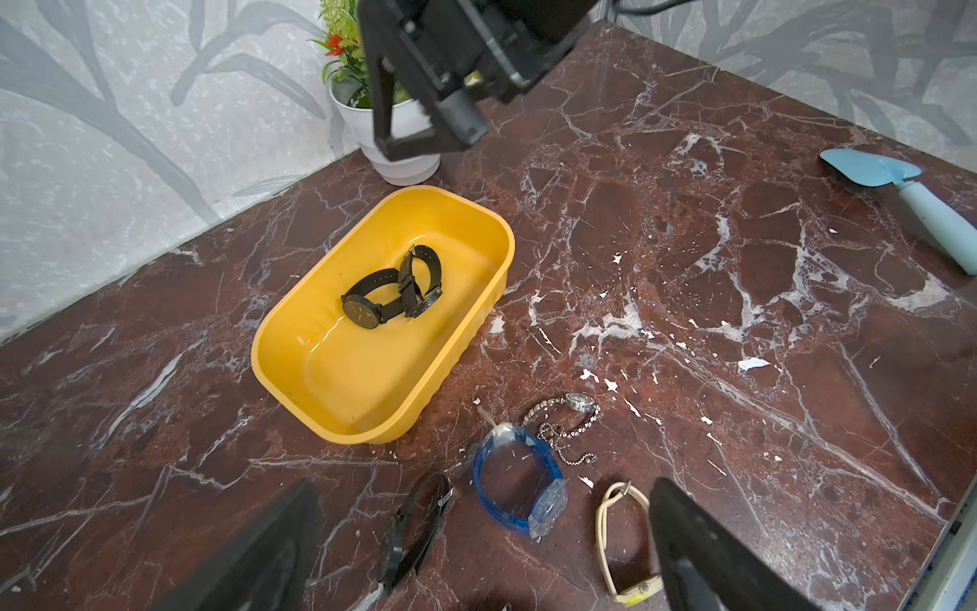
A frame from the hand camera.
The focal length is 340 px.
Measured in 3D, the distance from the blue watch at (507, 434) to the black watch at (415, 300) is 15 cm.
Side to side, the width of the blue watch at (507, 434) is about 8 cm.
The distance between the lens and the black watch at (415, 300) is 34 cm.
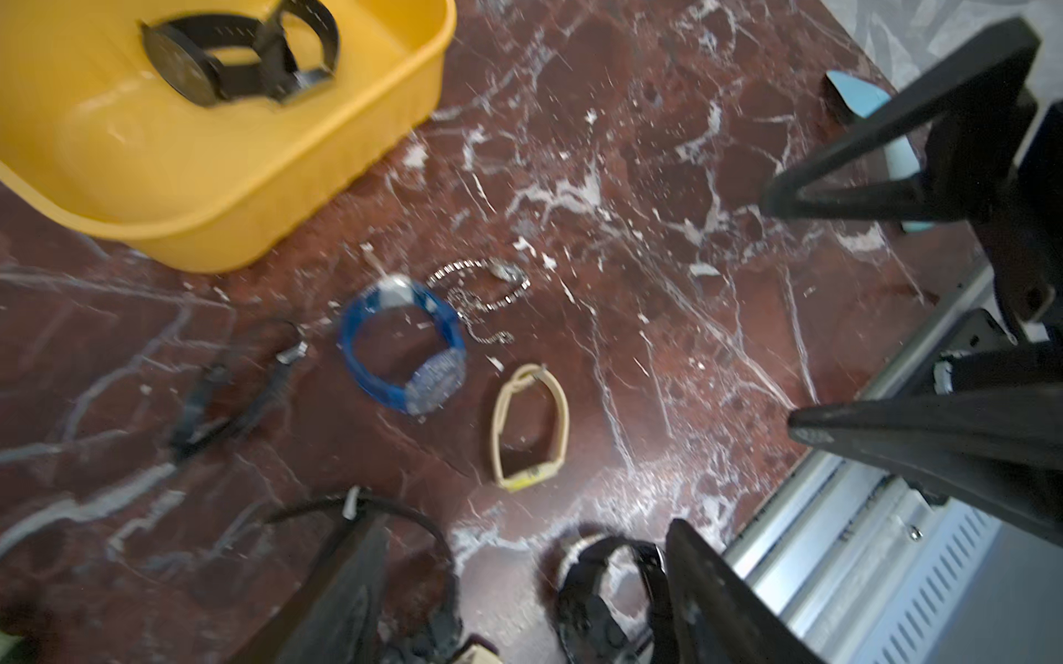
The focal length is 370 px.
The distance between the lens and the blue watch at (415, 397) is 20 cm.
